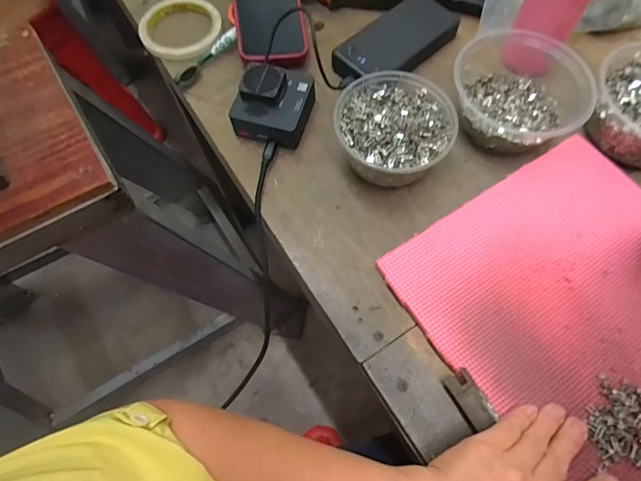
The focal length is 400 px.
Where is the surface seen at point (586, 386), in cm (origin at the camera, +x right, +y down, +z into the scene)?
(21.8, 11.9, 31.3)

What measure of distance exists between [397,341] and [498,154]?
9.17 inches

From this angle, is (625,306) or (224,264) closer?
(625,306)

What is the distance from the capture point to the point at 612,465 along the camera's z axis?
11.37 inches

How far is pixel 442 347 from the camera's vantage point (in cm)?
33.3

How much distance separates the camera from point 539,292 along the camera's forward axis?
1.127 feet

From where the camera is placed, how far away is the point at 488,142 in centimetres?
39.9

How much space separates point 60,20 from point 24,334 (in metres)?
0.820

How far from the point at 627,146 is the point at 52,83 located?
2.182 ft

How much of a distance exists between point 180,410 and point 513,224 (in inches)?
13.07

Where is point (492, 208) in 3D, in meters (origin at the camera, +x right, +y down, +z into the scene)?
(0.167, -0.031, 0.375)

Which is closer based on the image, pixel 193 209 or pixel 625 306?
pixel 625 306

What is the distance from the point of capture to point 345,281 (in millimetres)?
373

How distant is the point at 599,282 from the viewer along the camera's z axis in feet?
1.131

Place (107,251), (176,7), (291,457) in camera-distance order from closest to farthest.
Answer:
(291,457)
(176,7)
(107,251)

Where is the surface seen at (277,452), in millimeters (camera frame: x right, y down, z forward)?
(-30, 152, 287)

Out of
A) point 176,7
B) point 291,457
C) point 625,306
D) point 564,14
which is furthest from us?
point 176,7

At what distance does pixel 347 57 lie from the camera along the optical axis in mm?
451

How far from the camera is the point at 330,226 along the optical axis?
1.290 ft

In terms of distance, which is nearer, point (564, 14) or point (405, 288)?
point (405, 288)

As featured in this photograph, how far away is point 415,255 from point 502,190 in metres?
0.115

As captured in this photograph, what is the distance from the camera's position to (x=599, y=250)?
0.356 m

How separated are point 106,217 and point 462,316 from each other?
0.429 m
